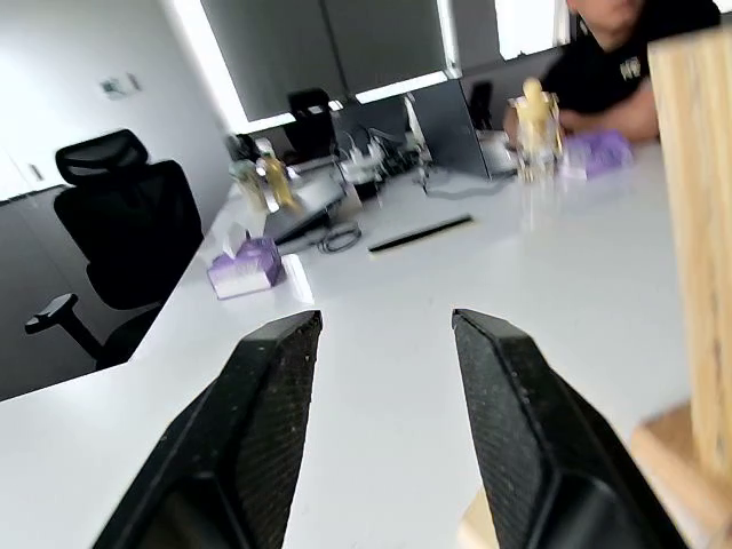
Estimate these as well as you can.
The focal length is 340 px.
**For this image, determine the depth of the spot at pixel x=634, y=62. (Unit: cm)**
87.5 cm

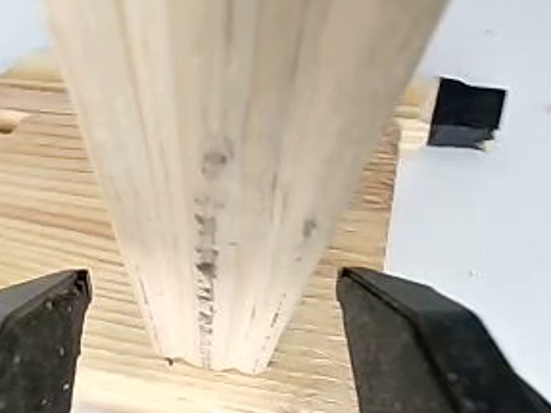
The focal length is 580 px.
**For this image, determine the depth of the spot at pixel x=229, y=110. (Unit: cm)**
7.3 cm

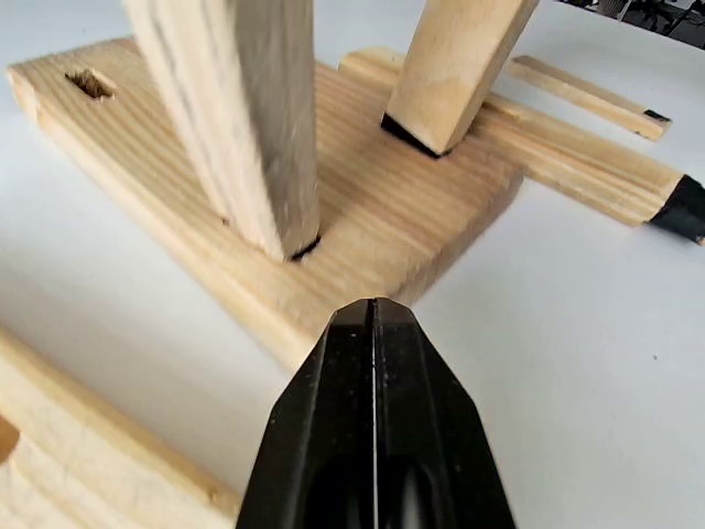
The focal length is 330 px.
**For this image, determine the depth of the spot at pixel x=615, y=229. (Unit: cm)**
16.9 cm

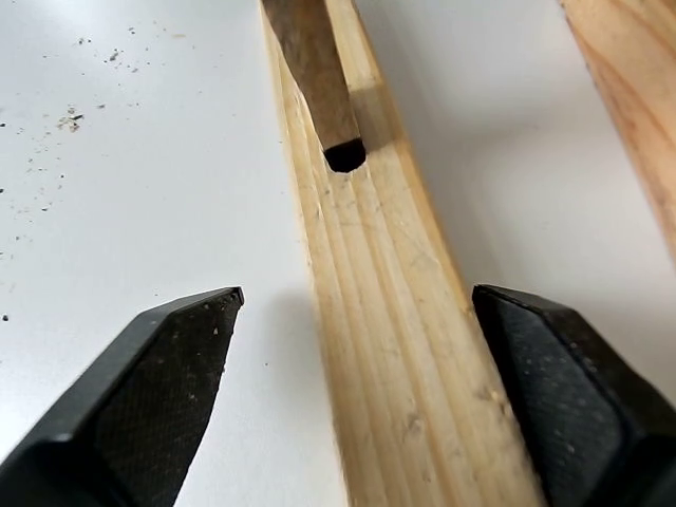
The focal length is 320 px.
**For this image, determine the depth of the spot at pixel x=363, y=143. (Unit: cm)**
9.7 cm

